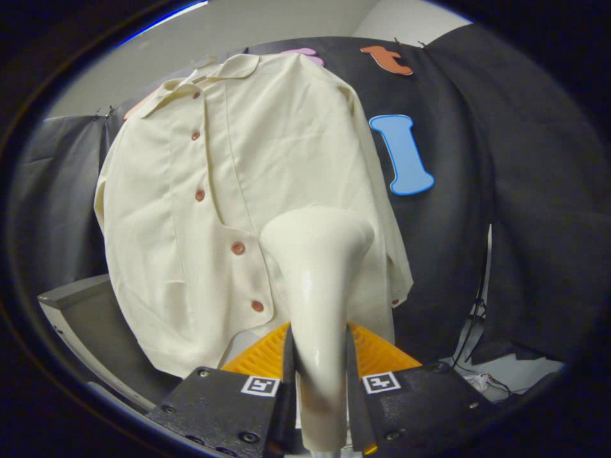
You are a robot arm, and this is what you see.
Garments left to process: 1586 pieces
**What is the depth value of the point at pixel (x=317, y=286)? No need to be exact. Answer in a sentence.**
I'd say 123 millimetres.

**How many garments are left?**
1586 pieces

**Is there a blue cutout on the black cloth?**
Yes, a blue cutout is on the black cloth.

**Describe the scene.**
A cream long-sleeved garment with reddish-brown buttons hangs in front of a black cloth backdrop. A gripper with black and yellow fingers holds a smooth off-white object with a flared end. A blue cutout shaped like a letter I and an orange cutout are on the backdrop.

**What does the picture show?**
A gripper holds a smooth off-white object with a flared end in front of a hanging cream button-up garment.

